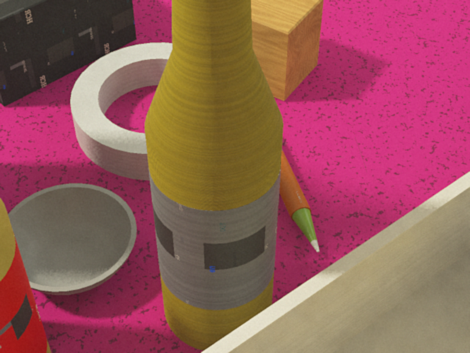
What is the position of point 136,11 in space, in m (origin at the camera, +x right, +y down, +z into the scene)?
(-0.078, -0.131, 0.636)

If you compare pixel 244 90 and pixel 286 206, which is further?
pixel 286 206

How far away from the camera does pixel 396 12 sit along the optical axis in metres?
0.637

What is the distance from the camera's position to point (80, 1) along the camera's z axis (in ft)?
1.808

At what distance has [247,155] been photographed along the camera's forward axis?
12.79 inches

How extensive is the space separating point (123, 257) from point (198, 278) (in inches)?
2.92

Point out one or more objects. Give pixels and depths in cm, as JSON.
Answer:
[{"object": "block", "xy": [286, 41], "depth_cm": 52.4}]

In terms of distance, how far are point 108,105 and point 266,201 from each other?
0.774ft

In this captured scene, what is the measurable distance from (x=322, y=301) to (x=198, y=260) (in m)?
0.061

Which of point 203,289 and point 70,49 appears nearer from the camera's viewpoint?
point 203,289

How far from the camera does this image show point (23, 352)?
37.7 cm

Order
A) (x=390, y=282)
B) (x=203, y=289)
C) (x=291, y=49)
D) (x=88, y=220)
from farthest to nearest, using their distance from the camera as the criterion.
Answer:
(x=291, y=49), (x=88, y=220), (x=390, y=282), (x=203, y=289)

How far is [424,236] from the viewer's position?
1.335 ft

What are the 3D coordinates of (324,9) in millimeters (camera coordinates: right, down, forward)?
(72, -134, 639)

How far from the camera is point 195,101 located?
311mm

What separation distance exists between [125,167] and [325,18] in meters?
0.223

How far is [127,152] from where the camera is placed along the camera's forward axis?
1.622ft

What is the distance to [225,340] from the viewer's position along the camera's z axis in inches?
13.53
